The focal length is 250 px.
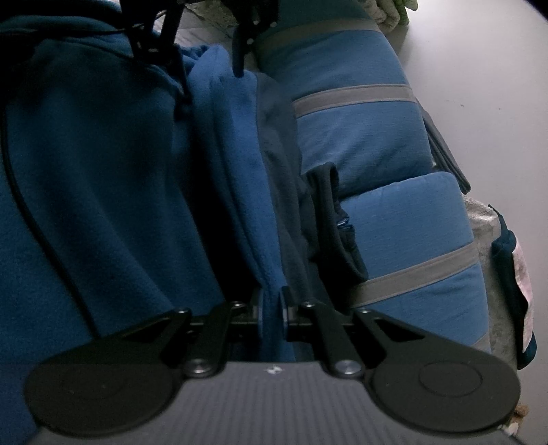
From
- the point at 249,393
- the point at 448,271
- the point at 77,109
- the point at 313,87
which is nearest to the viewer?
the point at 249,393

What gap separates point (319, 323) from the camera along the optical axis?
0.264 ft

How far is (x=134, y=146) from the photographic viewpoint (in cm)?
14.5

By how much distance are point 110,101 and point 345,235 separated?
0.392 meters

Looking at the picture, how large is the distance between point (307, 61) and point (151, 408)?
0.615m

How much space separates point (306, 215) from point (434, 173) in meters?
0.320

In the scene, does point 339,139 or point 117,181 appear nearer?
point 117,181

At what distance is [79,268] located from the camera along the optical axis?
0.099 m

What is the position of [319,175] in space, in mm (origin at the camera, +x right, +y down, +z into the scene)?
(71, -98, 409)

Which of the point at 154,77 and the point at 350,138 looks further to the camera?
the point at 350,138

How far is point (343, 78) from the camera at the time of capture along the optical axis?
45.8 centimetres

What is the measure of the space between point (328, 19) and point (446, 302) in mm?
697

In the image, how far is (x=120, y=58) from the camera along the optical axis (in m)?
0.140

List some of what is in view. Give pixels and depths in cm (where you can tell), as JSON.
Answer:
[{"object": "blue fleece garment", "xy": [103, 171], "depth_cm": 12.6}, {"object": "pale table", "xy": [486, 68]}, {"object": "patterned cloth", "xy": [497, 291]}]

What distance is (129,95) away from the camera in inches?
5.64

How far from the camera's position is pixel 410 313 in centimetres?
40.6

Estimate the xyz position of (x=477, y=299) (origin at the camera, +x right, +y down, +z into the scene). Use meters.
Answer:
(0.410, 0.132, 0.388)

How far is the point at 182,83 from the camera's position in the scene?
194 millimetres
